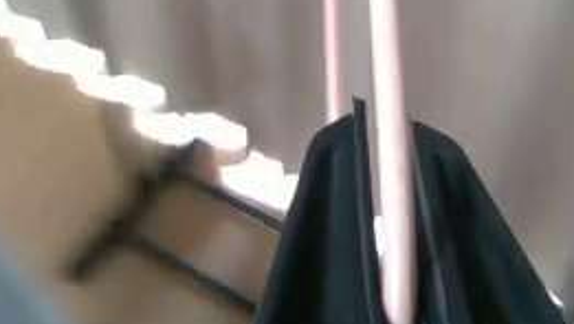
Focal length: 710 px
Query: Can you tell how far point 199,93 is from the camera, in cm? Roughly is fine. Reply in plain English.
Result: Point 199,93 is at a depth of 126 centimetres.
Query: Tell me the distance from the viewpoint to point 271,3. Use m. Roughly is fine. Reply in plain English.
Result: Measured from the camera, point 271,3 is 1.04 metres away.
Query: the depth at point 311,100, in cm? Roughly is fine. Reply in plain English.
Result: Looking through the camera, point 311,100 is about 115 centimetres away.
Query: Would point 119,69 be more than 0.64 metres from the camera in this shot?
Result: yes
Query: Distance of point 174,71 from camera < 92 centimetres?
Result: no
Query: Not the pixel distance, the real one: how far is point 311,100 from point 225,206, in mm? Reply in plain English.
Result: Point 311,100 and point 225,206 are 287 millimetres apart.
